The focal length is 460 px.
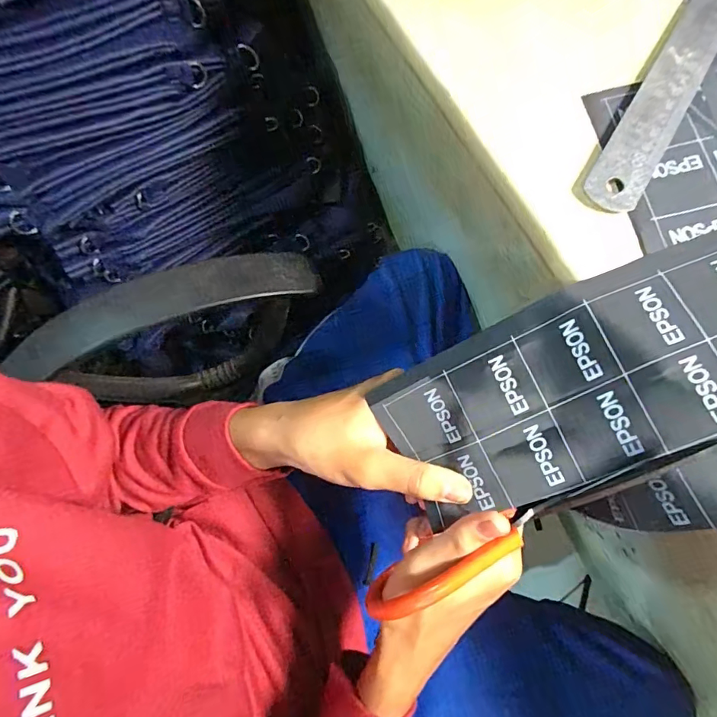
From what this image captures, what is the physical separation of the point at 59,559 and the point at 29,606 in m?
0.030

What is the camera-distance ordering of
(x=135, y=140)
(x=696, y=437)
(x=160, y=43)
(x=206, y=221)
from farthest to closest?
(x=206, y=221) → (x=135, y=140) → (x=160, y=43) → (x=696, y=437)

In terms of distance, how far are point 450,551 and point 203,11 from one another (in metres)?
0.572

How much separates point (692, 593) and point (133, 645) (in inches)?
15.55

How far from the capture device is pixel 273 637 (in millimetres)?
344

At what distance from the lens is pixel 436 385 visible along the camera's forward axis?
0.806 ft

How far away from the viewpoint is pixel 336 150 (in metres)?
0.739

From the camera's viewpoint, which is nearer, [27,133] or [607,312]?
[607,312]

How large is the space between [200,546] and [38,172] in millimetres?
431

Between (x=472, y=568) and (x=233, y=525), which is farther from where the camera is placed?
(x=233, y=525)

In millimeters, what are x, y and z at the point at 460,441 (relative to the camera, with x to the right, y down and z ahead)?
(57, 46, 242)

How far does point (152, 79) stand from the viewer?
51.7 cm

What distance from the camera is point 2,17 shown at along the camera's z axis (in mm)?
473

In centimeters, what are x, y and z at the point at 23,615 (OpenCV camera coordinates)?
(-13.7, 10.8, 21.1)

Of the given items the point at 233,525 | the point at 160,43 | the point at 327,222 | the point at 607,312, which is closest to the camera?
the point at 607,312

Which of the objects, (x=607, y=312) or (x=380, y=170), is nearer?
(x=607, y=312)

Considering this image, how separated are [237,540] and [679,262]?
0.365 meters

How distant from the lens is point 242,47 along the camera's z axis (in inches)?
21.05

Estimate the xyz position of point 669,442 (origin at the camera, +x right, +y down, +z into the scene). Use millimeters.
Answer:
(144, 39, 191)

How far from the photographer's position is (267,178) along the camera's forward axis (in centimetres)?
67.9

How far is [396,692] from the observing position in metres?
0.250

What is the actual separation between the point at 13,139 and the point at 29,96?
0.043 meters

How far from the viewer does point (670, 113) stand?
233mm
